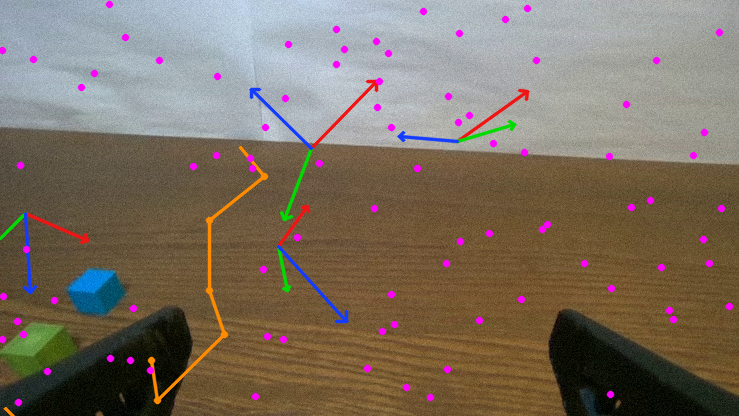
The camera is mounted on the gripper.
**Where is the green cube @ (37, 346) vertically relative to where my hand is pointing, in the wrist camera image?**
Offset is 13.2 cm down.

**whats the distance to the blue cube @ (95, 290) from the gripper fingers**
Distance is 30.9 cm.

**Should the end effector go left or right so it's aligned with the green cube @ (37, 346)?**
Going by the photo, left.

